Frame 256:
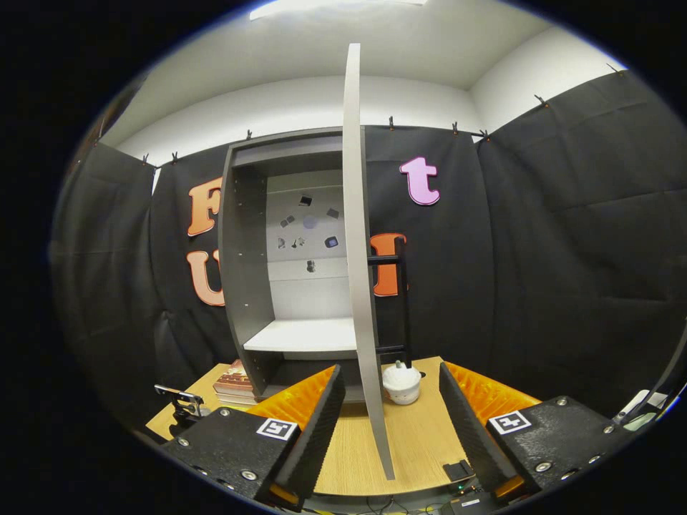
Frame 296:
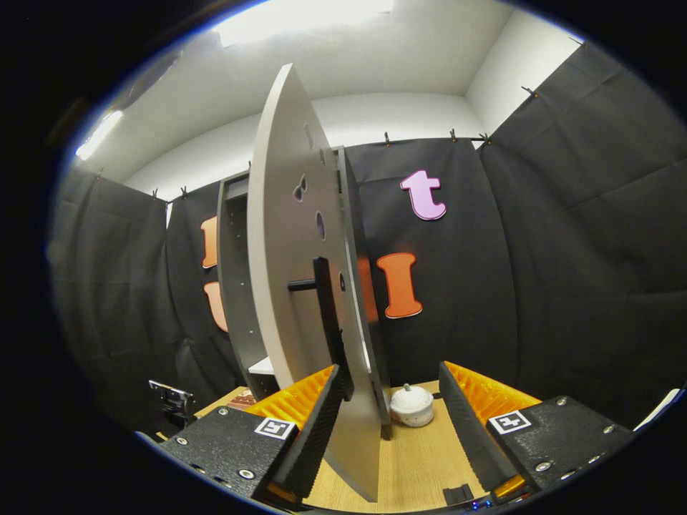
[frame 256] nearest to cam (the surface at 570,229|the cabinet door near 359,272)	cabinet door near 359,272
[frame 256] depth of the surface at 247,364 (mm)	537
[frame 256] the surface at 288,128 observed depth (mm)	1117
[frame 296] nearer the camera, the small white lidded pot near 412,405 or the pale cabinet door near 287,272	pale cabinet door
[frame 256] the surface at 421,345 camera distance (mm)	947
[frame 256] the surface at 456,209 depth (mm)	955
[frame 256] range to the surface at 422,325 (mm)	949
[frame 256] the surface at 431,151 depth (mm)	969
